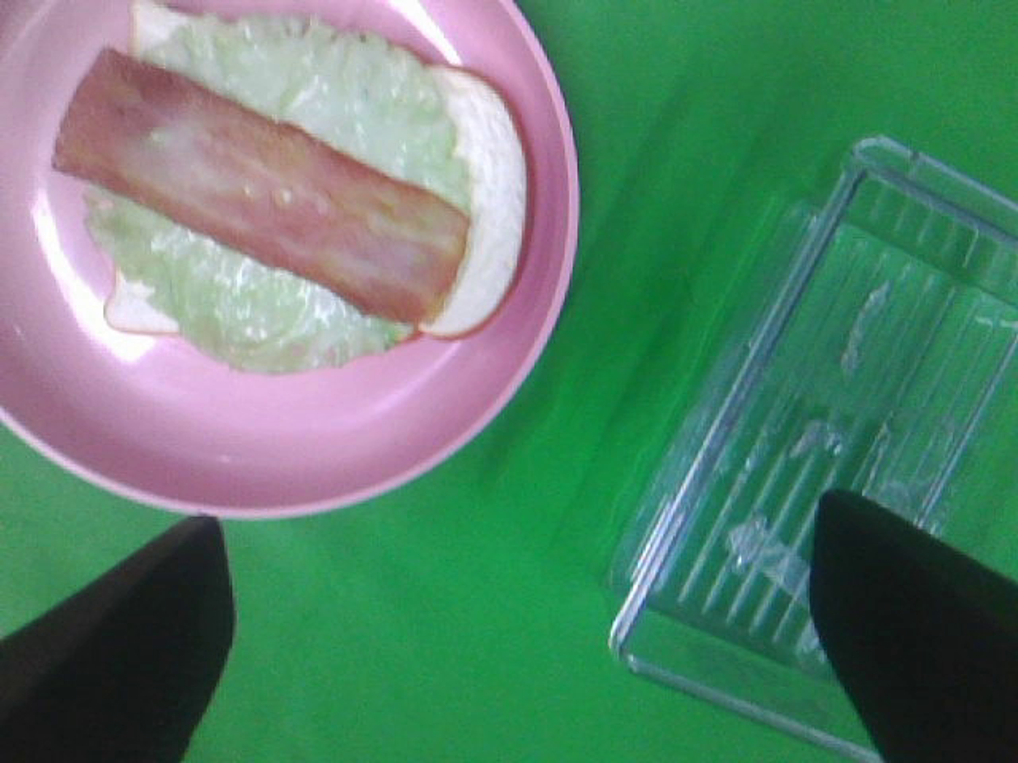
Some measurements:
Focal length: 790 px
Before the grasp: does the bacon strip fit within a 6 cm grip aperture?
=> Yes
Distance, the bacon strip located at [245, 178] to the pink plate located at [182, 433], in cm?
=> Around 9 cm
